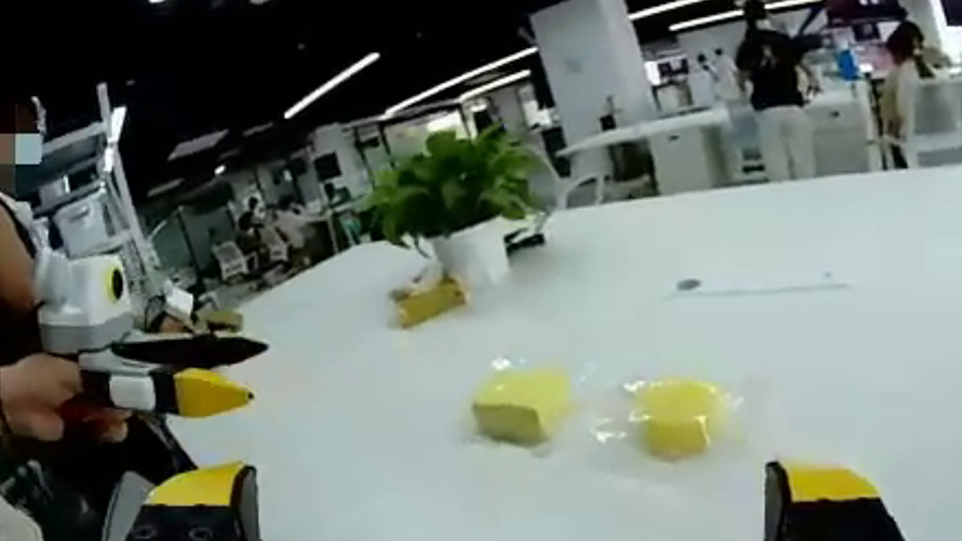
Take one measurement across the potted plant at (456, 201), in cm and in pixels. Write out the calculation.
True size: about 27.2 cm
Edges: (430, 245), (499, 130)
Size in pixels = sqrt((499 - 430)^2 + (245 - 130)^2) = 134 px
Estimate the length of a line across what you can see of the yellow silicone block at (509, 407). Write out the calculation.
True size: about 9.6 cm
Edges: (474, 407), (568, 407)
Size in pixels = 568 - 474 = 94 px
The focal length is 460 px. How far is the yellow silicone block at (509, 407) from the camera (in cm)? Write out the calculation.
Depth = focal length * true size / size in pixels = 460 * 9.6 / 94 = 47.0 cm
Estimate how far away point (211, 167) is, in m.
5.44
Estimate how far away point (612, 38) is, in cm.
527.2
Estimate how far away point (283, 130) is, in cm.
582.9
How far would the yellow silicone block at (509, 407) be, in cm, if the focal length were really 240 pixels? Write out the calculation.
Depth = focal length * true size / size in pixels = 240 * 9.6 / 94 = 24.5 cm
